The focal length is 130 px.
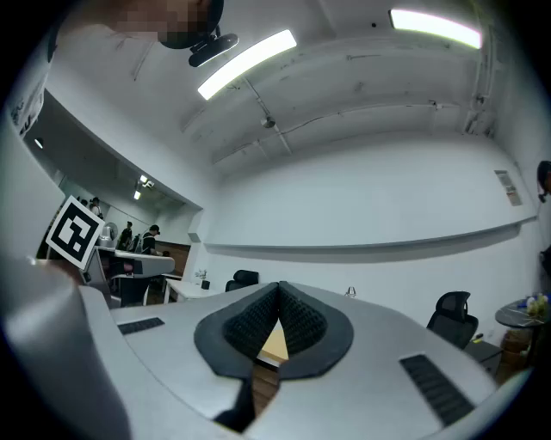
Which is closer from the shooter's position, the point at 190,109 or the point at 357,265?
the point at 357,265

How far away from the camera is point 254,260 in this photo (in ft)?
5.827

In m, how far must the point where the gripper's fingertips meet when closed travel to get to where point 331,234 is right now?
1.311

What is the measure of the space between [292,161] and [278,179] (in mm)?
396

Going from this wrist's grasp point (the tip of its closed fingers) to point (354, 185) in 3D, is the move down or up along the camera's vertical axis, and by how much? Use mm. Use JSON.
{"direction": "up", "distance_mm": 447}

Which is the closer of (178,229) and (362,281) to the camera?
(362,281)

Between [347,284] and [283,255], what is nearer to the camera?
[347,284]

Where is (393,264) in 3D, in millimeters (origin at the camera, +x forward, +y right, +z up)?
(974, 1141, -447)

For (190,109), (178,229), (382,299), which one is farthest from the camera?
(178,229)

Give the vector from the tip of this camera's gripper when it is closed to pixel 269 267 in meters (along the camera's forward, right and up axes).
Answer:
(1.510, -0.080, -0.585)

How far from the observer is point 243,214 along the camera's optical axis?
2.070m

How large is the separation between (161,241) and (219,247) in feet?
11.939

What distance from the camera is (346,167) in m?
1.531

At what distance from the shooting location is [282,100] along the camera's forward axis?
1576 mm

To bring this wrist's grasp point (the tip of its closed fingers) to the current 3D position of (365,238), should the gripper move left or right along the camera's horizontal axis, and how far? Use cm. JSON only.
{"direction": "right", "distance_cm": 85.2}

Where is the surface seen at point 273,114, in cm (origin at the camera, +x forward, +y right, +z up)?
(178.9, -5.4, 169.4)

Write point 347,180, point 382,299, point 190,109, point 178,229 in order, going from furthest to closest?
1. point 178,229
2. point 190,109
3. point 347,180
4. point 382,299

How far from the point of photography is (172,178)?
6.399ft

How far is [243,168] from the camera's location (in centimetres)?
272.6

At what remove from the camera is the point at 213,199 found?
2686mm

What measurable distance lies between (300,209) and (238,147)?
1782mm

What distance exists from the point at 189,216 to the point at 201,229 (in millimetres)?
1400

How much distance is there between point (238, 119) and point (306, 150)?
132.9 centimetres

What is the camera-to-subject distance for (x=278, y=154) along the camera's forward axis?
2269mm

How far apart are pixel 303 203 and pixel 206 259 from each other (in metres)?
2.082

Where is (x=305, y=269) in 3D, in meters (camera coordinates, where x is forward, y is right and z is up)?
(1.398, 0.323, -0.578)

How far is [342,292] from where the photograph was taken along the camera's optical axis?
1109 mm
